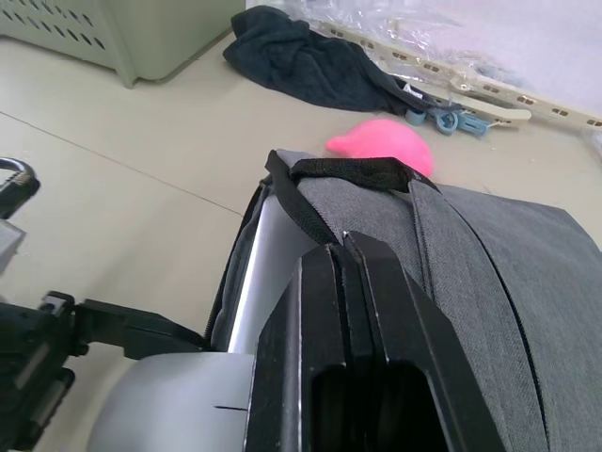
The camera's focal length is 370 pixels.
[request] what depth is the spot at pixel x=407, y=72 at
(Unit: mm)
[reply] That's 471 millimeters.
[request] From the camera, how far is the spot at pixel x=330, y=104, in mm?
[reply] Maybe 463 millimeters.
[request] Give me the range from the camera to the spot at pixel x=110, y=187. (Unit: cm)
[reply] Maybe 33.2 centimeters.
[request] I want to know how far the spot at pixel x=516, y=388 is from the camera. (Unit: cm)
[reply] Roughly 9.4 centimeters from the viewpoint.
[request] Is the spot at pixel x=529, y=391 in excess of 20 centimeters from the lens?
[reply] no
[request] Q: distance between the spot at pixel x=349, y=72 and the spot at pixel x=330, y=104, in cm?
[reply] roughly 4.7 centimeters
